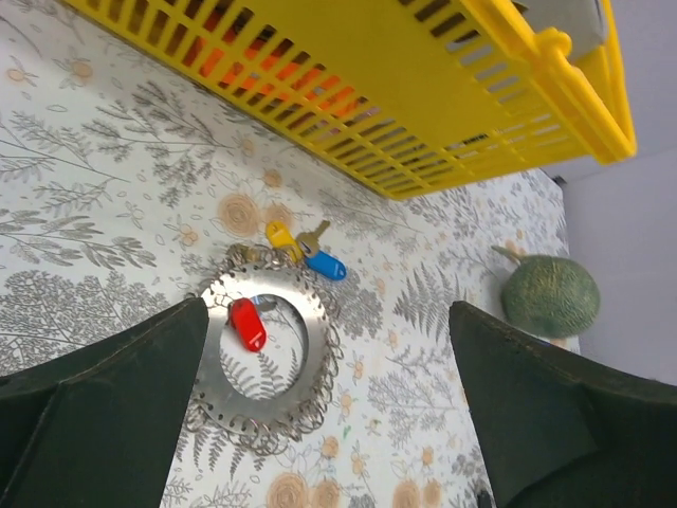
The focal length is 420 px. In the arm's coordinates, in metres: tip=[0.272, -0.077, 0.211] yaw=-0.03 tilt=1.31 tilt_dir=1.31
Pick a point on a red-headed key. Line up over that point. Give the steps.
Red-headed key: at (245, 320)
Going straight down, the gripper lands at: (143, 352)
Error right in the picture ≈ 0.069 m
Error up in the picture ≈ 0.030 m
Picture right, in the arm's axes = (cos(yaw), sin(yaw)) = (cos(-0.03), sin(-0.03)) = (1.000, -0.030)
Picture up, in the arm's axes = (-sin(yaw), cos(yaw)) = (0.030, 1.000)
Move = error right × picture right + error up × picture up = 0.069 × (1.000, -0.030) + 0.030 × (0.030, 1.000) = (0.070, 0.028) m
Goal = tip + move = (0.272, -0.077) + (0.070, 0.028) = (0.342, -0.049) m
Distance to move = √(0.070² + 0.028²) = 0.075 m
Lined up to begin with (within 0.02 m)? 0.075 ≥ 0.02, so no
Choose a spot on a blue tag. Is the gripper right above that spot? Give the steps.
Blue tag: at (323, 264)
Going straight down, the gripper lands at: (143, 352)
Error right in the picture ≈ 0.150 m
Error up in the picture ≈ 0.097 m
Picture right, in the arm's axes = (cos(yaw), sin(yaw)) = (cos(-0.03), sin(-0.03)) = (1.000, -0.030)
Picture up, in the arm's axes = (-sin(yaw), cos(yaw)) = (0.030, 1.000)
Move = error right × picture right + error up × picture up = 0.150 × (1.000, -0.030) + 0.097 × (0.030, 1.000) = (0.153, 0.092) m
Goal = tip + move = (0.272, -0.077) + (0.153, 0.092) = (0.425, 0.015) m
Distance to move = √(0.153² + 0.092²) = 0.179 m
Lined up (within 0.02 m)? 0.179 ≥ 0.02, so no
